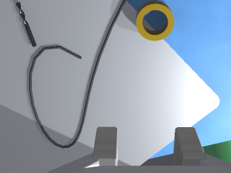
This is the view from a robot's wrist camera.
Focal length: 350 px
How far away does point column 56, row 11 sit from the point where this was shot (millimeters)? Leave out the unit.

453

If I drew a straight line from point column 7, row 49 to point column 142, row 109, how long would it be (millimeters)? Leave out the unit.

204

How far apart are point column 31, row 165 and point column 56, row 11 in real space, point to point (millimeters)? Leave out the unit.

250

